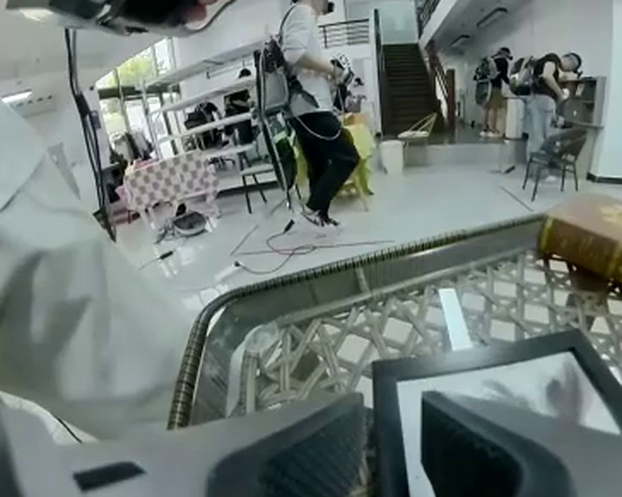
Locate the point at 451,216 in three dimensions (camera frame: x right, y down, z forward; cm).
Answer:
(105.7, -26.6, 174.8)

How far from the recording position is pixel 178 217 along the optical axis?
2.82 m

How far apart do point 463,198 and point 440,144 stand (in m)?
1.58

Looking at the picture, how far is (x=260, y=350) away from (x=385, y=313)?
11.2 centimetres

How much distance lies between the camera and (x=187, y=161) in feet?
8.49

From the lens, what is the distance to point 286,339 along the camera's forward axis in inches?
8.66

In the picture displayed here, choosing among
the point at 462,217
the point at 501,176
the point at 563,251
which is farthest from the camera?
the point at 501,176

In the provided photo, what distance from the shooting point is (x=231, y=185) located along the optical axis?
11.554 ft

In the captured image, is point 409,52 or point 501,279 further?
point 409,52

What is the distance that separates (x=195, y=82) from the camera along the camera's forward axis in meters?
4.34

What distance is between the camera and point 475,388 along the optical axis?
11.1cm

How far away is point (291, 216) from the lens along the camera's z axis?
2.43 meters

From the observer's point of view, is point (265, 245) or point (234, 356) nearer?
point (234, 356)

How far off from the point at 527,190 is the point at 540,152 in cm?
39.6

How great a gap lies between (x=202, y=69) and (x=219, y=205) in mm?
1921

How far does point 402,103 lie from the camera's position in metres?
5.25

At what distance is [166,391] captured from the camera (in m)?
1.05

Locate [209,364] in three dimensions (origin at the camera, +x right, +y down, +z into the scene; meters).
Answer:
(-0.092, 0.097, 0.216)

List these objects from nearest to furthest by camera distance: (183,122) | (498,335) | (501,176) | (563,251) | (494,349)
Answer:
(494,349)
(498,335)
(563,251)
(501,176)
(183,122)

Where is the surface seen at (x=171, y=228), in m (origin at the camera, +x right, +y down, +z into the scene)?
(-1.566, -0.234, 2.901)

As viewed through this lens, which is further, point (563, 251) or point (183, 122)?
point (183, 122)

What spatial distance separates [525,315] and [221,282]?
67.76 inches

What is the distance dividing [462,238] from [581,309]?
157 mm
